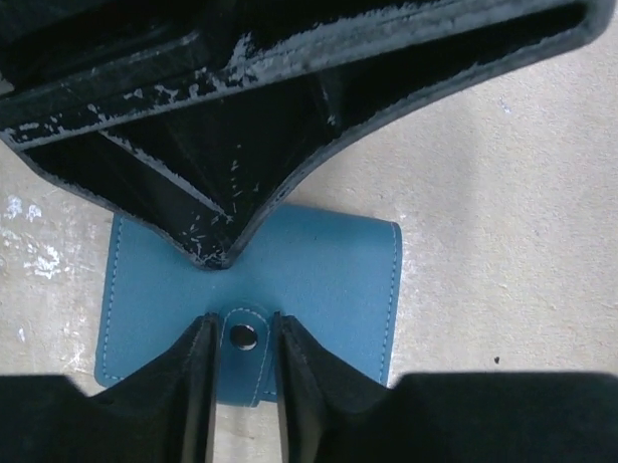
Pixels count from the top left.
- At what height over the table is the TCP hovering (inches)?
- 1.3 inches
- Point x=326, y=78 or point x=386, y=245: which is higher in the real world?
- point x=326, y=78
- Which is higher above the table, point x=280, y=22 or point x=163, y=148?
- point x=280, y=22
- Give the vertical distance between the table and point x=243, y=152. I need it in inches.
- 3.1 inches
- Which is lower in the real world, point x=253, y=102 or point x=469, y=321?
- point x=469, y=321
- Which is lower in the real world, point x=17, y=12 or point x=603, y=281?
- point x=603, y=281
